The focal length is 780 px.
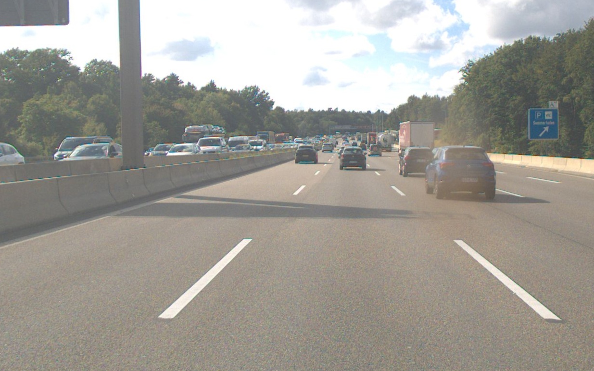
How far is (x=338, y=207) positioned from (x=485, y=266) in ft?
31.9

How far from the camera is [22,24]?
86.7 feet

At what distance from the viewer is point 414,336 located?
6401 mm

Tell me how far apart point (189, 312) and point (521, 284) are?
374 centimetres

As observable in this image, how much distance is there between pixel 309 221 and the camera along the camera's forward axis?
16.1m

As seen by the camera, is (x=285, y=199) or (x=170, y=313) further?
(x=285, y=199)

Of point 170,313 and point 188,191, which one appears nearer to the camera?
point 170,313

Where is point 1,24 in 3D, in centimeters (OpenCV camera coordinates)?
(-984, -513, 2662)

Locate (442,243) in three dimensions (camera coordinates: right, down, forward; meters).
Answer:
(2.31, 0.89, 12.25)

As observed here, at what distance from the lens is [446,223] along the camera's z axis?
15578 mm

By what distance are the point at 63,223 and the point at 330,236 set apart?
5.77 metres

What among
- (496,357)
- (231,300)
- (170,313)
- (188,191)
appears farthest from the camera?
(188,191)

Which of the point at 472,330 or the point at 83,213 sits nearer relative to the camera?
the point at 472,330

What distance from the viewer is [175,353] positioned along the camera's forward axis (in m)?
5.93

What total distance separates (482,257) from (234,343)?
547 cm

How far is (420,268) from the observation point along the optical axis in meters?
9.82

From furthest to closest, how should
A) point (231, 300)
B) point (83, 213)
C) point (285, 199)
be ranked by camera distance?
point (285, 199) → point (83, 213) → point (231, 300)

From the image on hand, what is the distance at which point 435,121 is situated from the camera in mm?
77588

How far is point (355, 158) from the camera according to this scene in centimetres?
4931

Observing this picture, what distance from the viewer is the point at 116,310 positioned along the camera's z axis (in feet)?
24.7

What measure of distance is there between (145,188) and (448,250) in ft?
45.6

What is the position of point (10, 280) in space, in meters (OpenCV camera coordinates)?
(-3.26, 1.03, 9.26)

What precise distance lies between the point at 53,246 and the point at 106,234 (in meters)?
1.71
